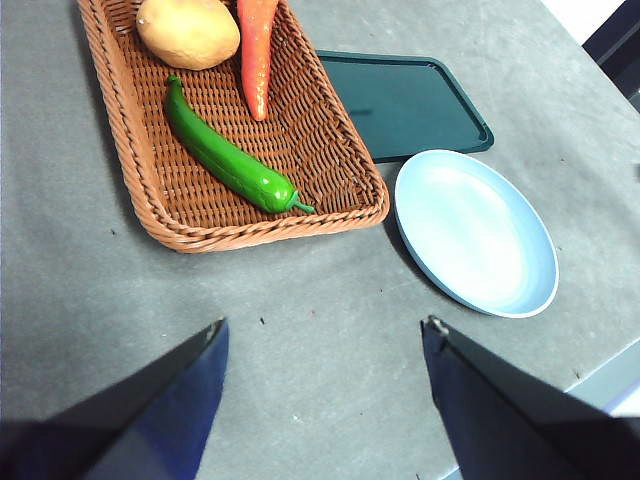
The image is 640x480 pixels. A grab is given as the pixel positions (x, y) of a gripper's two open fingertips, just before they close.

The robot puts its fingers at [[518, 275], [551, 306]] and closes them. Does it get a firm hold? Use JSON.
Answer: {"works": true}

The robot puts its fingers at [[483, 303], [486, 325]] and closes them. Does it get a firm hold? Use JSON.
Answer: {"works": true}

